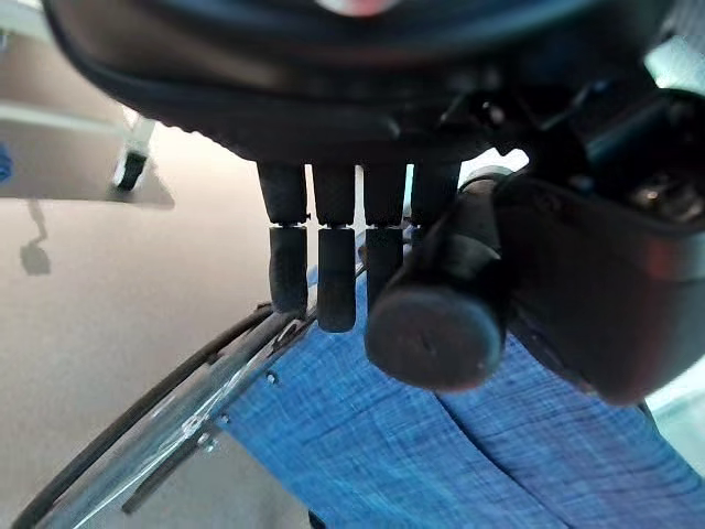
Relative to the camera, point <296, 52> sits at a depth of 4.6 centimetres.
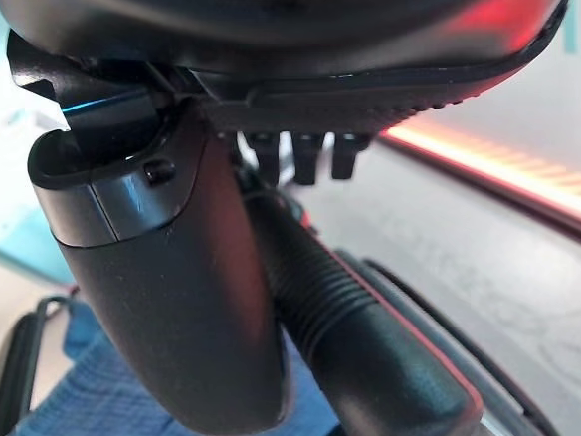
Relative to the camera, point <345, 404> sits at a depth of 6.4 centimetres.
